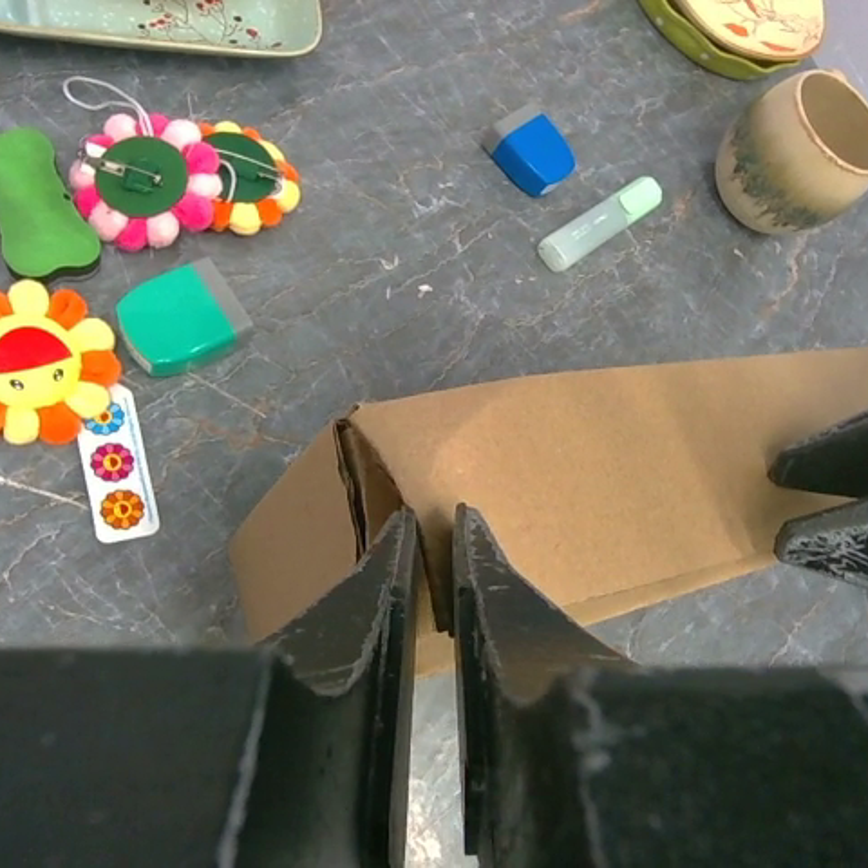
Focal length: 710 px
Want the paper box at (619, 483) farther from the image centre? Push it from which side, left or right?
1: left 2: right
1

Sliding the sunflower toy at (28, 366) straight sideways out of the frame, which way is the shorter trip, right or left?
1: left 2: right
1

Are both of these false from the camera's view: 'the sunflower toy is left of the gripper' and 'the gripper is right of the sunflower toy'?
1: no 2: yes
1

